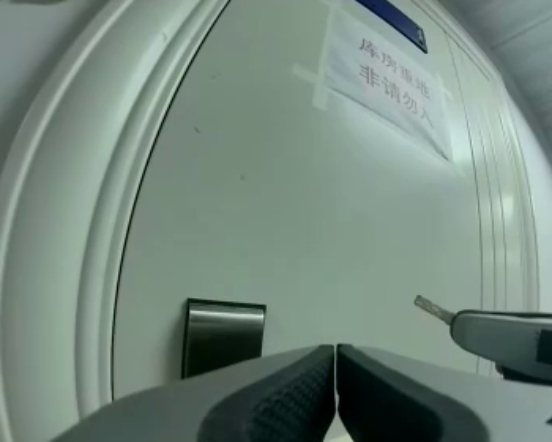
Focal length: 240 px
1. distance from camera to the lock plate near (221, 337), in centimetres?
19 centimetres
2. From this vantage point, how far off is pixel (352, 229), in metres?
0.27 metres
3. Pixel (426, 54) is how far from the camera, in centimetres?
44 centimetres
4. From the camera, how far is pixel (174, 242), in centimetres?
20 centimetres
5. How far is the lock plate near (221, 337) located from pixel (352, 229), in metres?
0.18 metres
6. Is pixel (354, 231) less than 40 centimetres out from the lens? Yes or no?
Yes
